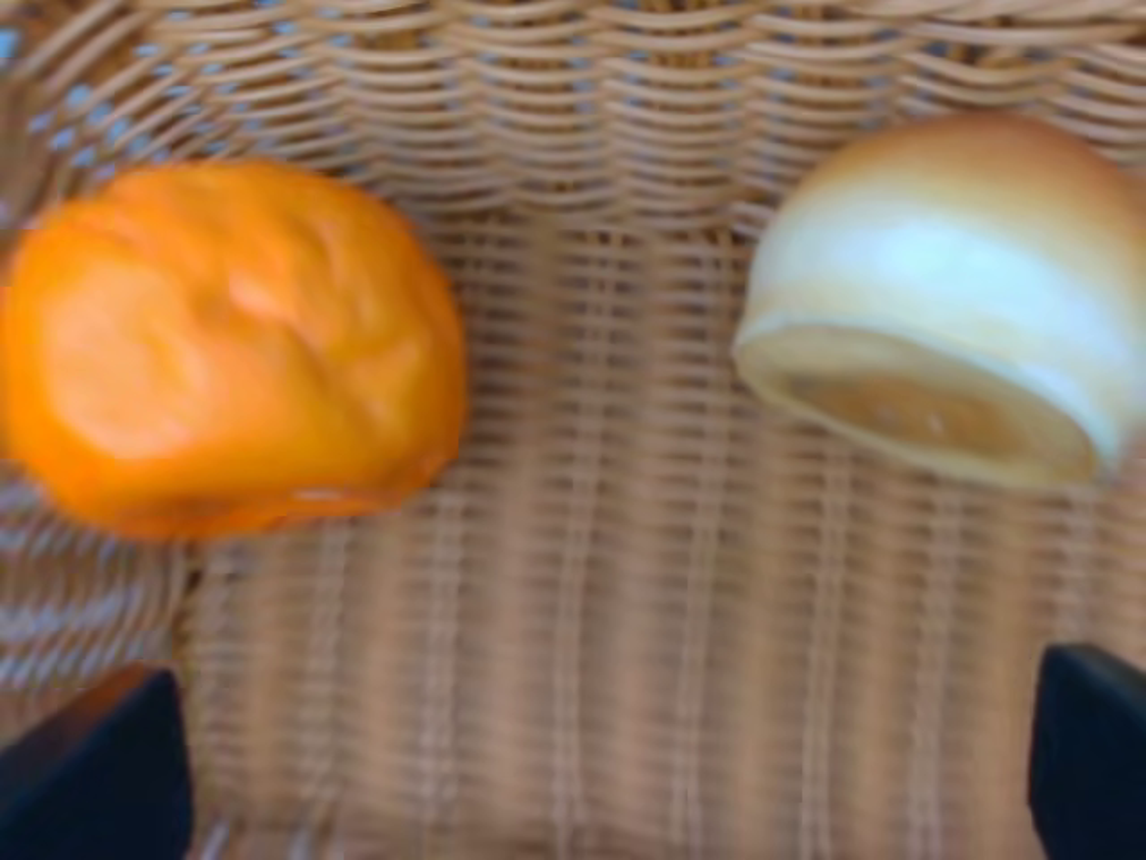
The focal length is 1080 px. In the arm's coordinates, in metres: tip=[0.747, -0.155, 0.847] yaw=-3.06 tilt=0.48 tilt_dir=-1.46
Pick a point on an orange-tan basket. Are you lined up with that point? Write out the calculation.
Orange-tan basket: at (591, 593)
Spot straight below the gripper: (599, 628)
Gap right in the picture ≈ -0.001 m
Gap up in the picture ≈ 0.007 m
Picture right, in the arm's axes = (cos(yaw), sin(yaw)) = (cos(-3.06), sin(-3.06)) = (-0.997, -0.082)
Picture up, in the arm's axes = (-sin(yaw), cos(yaw)) = (0.082, -0.997)
Move = gap right × picture right + gap up × picture up = -0.001 × (-0.997, -0.082) + 0.007 × (0.082, -0.997) = (0.002, -0.007) m
New position = tip + move = (0.747, -0.155) + (0.002, -0.007) = (0.749, -0.162) m
Distance to move = √(0.002² + (-0.007)²) = 0.007 m
Lined up (within 0.02 m)? 0.007 < 0.02, so yes
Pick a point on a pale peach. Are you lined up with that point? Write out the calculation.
Pale peach: at (949, 296)
Spot straight below the gripper: (599, 628)
Gap right in the picture ≈ 0.052 m
Gap up in the picture ≈ 0.055 m
Picture right, in the arm's axes = (cos(yaw), sin(yaw)) = (cos(-3.06), sin(-3.06)) = (-0.997, -0.082)
Picture up, in the arm's axes = (-sin(yaw), cos(yaw)) = (0.082, -0.997)
Move = gap right × picture right + gap up × picture up = 0.052 × (-0.997, -0.082) + 0.055 × (0.082, -0.997) = (-0.047, -0.059) m
New position = tip + move = (0.747, -0.155) + (-0.047, -0.059) = (0.700, -0.214) m
Distance to move = √((-0.047)² + (-0.059)²) = 0.075 m
Lined up (within 0.02 m)? 0.075 ≥ 0.02, so no
